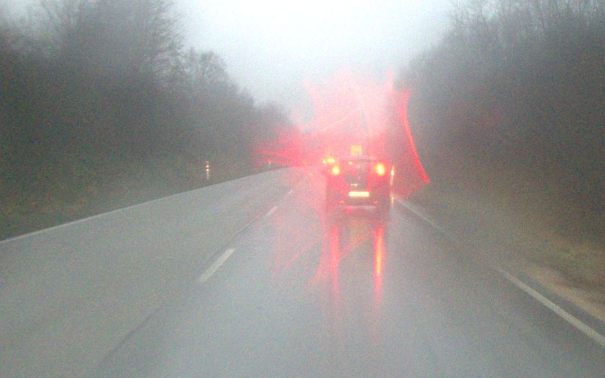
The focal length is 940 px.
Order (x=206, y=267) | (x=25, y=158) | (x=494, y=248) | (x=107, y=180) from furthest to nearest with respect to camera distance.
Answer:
(x=107, y=180) → (x=25, y=158) → (x=494, y=248) → (x=206, y=267)

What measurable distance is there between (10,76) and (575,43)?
1779 centimetres

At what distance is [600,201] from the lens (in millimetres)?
22321

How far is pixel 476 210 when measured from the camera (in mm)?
23946

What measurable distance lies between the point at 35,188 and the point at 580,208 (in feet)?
52.5

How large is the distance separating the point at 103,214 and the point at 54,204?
4.68 m

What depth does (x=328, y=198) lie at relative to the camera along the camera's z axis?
23441mm

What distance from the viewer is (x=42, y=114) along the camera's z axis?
117 ft

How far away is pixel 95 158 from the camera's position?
38356 mm

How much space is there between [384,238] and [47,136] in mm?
17279

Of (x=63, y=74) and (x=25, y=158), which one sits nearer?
(x=25, y=158)

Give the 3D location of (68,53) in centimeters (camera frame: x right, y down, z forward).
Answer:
(-960, -535, 3901)

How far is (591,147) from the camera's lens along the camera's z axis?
93.3 ft

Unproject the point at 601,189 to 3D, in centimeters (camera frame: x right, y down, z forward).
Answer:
(728, 1, 2252)

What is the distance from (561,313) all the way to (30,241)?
10.2 meters

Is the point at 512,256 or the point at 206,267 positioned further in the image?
the point at 512,256

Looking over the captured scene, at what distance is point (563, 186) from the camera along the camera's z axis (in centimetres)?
3009

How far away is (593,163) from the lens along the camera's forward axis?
26.3m

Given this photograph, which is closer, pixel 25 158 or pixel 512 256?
pixel 512 256

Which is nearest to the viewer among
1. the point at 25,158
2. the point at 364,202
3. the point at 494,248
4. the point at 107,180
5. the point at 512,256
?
the point at 512,256

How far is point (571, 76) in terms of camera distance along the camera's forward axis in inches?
1159

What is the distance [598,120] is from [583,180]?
2.01 m

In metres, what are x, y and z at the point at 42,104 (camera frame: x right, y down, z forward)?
(-9.42, -2.94, 34.49)
